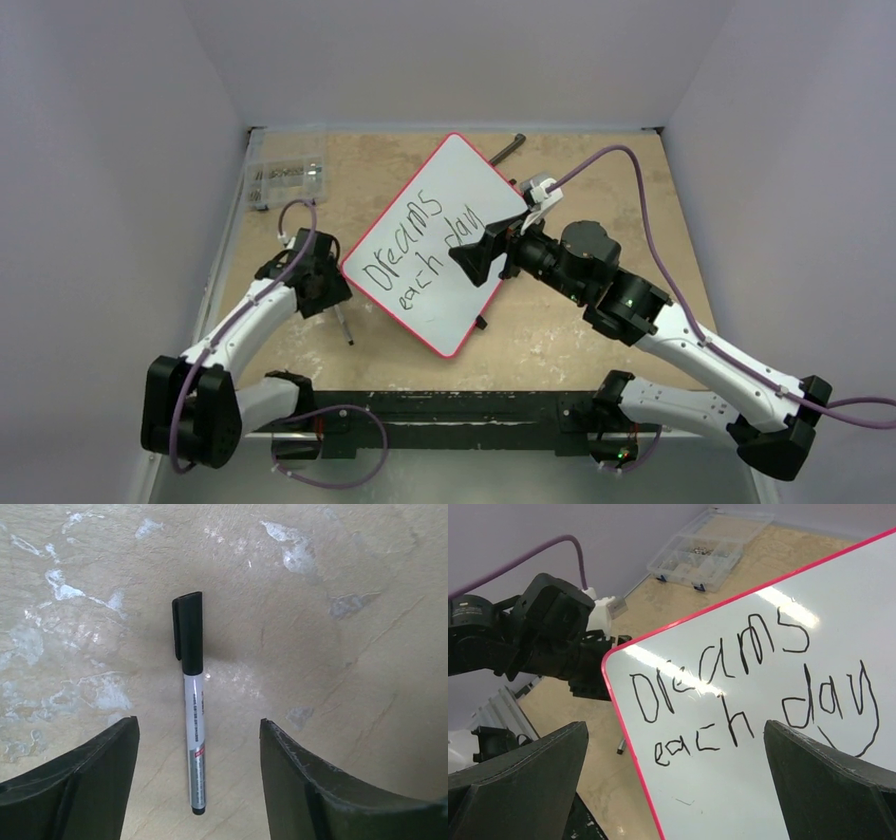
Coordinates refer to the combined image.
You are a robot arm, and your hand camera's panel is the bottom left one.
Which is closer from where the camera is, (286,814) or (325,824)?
(325,824)

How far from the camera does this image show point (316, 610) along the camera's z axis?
0.580ft

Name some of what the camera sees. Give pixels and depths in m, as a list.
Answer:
- marker (192,704): 0.180 m

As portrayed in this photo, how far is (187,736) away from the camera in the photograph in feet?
0.629

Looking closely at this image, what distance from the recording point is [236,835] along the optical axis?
9.36 inches

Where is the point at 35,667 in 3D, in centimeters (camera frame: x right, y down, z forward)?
(-9.7, -0.2, 16.6)

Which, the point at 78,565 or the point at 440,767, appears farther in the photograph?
the point at 440,767

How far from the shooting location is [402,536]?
0.168 meters

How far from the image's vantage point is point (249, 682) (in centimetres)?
18.8

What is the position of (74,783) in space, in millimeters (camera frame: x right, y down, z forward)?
(-37, 27, 80)

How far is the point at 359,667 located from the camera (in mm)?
195

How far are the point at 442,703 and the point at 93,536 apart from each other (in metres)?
0.226

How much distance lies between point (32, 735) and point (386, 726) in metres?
0.216

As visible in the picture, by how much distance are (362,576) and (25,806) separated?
0.174 meters

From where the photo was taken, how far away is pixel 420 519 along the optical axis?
165 millimetres

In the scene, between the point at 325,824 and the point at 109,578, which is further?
the point at 109,578

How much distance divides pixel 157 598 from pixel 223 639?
40 millimetres

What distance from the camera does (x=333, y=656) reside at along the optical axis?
189 millimetres
